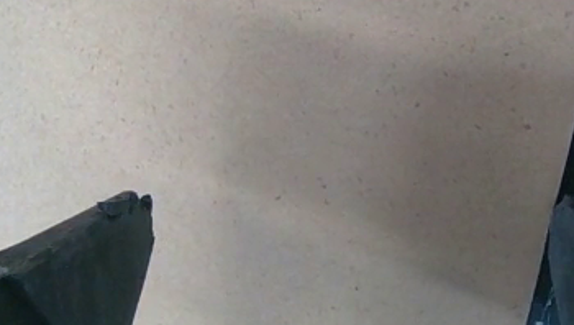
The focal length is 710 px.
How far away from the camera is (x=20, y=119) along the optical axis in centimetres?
22.5

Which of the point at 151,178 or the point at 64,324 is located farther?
the point at 151,178

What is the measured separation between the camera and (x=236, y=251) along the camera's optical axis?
0.647ft

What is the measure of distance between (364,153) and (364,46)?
0.025 meters

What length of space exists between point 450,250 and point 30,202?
0.457 ft

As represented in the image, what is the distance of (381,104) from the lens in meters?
0.158

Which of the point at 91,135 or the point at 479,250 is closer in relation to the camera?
the point at 479,250

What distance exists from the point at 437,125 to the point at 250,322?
0.085 meters

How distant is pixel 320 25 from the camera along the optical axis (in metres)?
0.160

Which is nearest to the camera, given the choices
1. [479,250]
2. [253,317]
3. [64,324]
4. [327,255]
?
[64,324]

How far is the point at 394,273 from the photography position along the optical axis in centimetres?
17.3

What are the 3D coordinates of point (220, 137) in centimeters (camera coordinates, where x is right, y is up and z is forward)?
(-1.6, 0.7, 18.6)

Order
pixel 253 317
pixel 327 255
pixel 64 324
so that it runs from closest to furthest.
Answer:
pixel 64 324
pixel 327 255
pixel 253 317

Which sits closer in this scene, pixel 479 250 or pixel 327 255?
pixel 479 250

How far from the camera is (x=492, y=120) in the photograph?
14.6cm

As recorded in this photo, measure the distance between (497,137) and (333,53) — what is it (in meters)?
0.041

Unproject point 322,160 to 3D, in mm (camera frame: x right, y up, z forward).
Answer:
(9, 1, 172)

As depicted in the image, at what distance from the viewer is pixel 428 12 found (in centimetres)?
14.5

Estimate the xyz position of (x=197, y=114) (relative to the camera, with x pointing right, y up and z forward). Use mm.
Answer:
(-22, 13, 187)

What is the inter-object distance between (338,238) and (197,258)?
0.156 feet

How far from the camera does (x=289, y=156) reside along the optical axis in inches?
6.96

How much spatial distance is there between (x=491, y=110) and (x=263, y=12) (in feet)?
0.190

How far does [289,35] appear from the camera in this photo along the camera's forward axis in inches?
6.49
